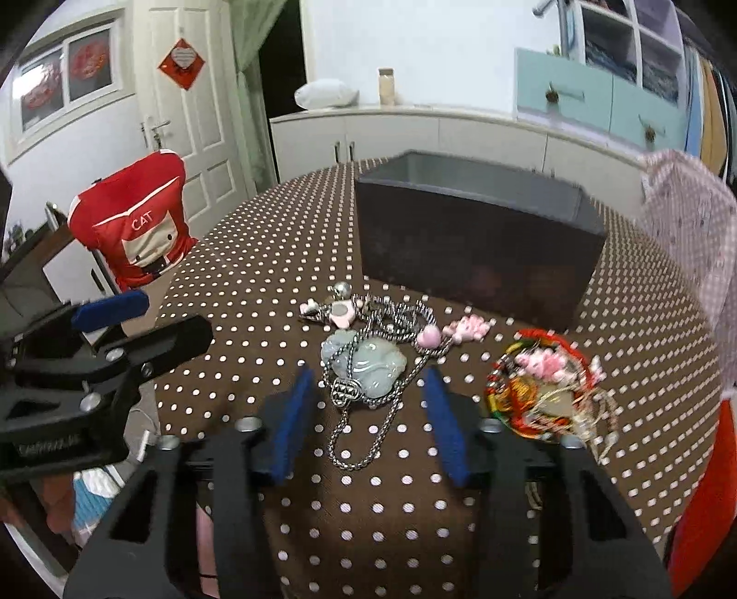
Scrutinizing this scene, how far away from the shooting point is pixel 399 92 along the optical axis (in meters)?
1.158

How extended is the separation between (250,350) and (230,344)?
0.057ft

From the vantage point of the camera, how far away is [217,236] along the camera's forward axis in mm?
263

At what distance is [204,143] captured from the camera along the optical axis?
1500 mm

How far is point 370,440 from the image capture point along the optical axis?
10.8cm

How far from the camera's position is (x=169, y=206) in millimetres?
718

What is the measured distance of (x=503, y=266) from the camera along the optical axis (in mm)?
136

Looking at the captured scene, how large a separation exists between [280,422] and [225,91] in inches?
93.03

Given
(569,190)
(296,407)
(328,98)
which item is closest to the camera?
(296,407)

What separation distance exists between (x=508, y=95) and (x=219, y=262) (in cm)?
138.9

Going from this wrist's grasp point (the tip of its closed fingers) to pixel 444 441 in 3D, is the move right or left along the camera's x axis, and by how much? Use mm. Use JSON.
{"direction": "right", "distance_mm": 23}

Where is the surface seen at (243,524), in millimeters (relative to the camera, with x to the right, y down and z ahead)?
(-24, 44, 39)

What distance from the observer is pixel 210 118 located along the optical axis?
146.5 cm

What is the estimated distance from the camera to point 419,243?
0.506 feet

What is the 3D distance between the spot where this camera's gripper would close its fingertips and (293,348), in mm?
46

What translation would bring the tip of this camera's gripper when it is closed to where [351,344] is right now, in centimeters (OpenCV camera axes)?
(-0.9, -1.5, 0.8)

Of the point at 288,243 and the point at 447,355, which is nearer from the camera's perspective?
the point at 447,355

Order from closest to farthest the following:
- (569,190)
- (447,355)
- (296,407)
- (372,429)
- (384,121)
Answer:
(296,407) → (372,429) → (447,355) → (569,190) → (384,121)

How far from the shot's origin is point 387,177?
170mm

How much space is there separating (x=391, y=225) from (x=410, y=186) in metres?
0.027

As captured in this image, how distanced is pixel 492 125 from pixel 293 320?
934 millimetres

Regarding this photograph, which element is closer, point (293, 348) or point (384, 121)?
point (293, 348)

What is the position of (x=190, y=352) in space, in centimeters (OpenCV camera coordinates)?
(-7.3, 2.1, 9.9)

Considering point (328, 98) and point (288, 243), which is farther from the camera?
point (328, 98)

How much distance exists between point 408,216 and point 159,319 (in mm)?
189

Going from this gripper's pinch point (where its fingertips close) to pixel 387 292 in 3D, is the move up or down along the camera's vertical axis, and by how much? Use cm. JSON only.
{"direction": "up", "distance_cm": 4.2}

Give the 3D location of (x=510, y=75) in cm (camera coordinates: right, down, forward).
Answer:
(64.6, -101.8, 86.0)
